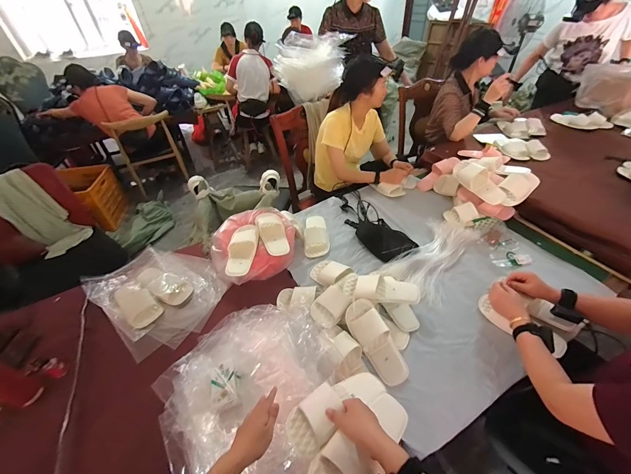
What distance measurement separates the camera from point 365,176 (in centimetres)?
138.8

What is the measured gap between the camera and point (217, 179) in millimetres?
2509

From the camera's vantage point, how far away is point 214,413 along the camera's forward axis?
668mm

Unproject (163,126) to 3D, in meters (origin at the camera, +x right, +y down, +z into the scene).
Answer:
(-1.163, -0.847, 2.101)

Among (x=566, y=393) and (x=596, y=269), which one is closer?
(x=566, y=393)

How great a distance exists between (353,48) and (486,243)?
1.34 m

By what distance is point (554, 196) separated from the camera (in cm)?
107.1

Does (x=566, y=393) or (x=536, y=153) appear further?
(x=536, y=153)

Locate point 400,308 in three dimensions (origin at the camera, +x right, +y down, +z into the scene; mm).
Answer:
(271, 227, 872)

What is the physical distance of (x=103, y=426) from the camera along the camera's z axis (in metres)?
0.69

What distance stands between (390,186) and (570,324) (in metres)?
0.80

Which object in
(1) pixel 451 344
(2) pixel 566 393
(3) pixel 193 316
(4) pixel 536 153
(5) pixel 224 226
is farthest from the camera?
(4) pixel 536 153

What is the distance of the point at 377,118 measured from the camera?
4.747ft

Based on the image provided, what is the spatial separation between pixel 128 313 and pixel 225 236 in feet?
1.25

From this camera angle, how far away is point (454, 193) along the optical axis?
1214 millimetres

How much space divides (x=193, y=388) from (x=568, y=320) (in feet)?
3.31

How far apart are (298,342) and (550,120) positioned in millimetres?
1810

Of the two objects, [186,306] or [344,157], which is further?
[344,157]

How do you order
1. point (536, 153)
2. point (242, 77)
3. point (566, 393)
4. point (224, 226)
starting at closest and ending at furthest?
point (566, 393) < point (224, 226) < point (536, 153) < point (242, 77)

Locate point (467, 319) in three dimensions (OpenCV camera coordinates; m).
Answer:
(0.465, 0.252, 0.842)

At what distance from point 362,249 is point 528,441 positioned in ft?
2.29

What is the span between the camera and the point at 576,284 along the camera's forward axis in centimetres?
91.0

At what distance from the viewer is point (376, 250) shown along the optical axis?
3.446 feet
